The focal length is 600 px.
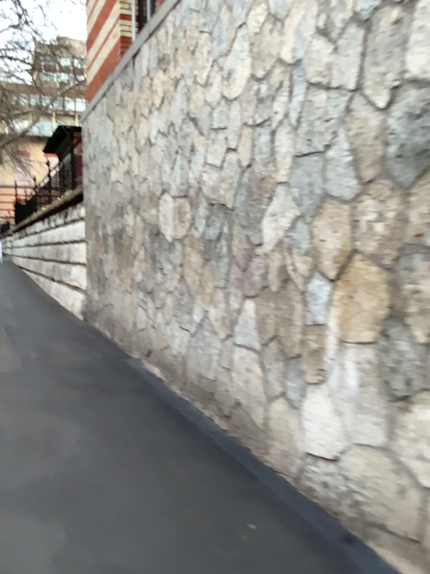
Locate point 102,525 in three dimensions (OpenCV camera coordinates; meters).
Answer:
(-0.60, 1.28, 3.16)

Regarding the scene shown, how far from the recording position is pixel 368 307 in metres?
2.91

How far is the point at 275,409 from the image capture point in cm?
389

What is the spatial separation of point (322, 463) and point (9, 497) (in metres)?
1.87

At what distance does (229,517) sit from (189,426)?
1608 mm

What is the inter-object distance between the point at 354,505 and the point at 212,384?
207 cm

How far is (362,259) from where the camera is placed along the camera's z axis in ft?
9.63

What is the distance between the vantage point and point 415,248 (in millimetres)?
2549

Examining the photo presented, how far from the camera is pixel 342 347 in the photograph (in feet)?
10.3

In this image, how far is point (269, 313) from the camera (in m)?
3.92

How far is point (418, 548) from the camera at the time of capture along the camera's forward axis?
2560mm

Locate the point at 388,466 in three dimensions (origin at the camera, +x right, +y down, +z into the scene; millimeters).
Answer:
(808, 838, 2768)

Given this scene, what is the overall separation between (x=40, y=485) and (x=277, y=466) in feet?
4.96

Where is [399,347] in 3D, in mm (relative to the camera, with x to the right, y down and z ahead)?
(830, 273, 2684)

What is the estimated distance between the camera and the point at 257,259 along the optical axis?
3995 millimetres

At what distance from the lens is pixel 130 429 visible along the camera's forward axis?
4.73 metres
